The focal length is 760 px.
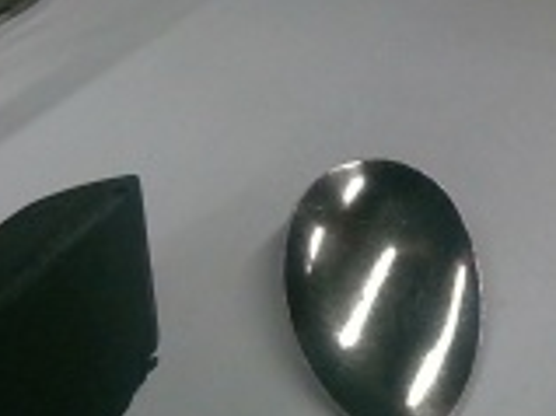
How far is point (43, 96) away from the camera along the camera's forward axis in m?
0.18

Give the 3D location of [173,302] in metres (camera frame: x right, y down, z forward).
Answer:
(-0.018, 0.017, 0.150)

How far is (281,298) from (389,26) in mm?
81

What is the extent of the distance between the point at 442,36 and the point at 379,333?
8.8 cm

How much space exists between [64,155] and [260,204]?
0.04 metres

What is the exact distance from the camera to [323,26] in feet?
0.63

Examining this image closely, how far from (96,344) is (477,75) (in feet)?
0.42

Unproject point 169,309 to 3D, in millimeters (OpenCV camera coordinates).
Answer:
(-19, 18, 149)

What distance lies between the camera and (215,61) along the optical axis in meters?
0.19

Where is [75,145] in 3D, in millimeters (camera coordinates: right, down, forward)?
(-42, -14, 175)

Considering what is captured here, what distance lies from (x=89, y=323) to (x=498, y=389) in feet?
0.27

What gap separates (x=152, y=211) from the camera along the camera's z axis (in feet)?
0.53

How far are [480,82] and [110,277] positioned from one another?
0.400 ft

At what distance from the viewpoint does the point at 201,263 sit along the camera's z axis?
15.4 cm

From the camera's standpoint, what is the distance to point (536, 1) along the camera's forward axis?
19.4cm

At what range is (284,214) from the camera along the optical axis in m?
0.16

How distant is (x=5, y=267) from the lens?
72 millimetres

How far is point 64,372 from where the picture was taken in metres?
0.07
